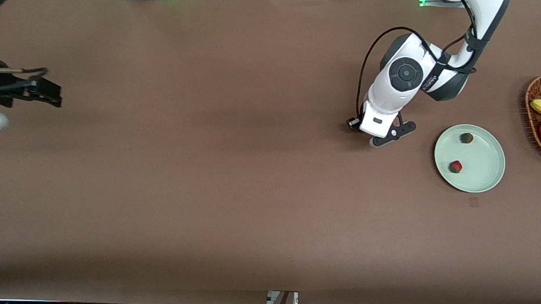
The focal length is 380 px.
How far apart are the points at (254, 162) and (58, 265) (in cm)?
57.6
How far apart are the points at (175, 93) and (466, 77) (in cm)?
80.5
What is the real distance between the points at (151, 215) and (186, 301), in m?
0.243
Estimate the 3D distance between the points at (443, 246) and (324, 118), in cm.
47.7
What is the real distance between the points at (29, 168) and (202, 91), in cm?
52.9
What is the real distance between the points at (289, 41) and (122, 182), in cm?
65.0
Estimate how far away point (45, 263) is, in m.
0.990
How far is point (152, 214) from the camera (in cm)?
103.0
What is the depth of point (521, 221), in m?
1.025
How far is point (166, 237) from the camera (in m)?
1.010
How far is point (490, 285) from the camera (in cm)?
97.4
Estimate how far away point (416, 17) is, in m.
1.231
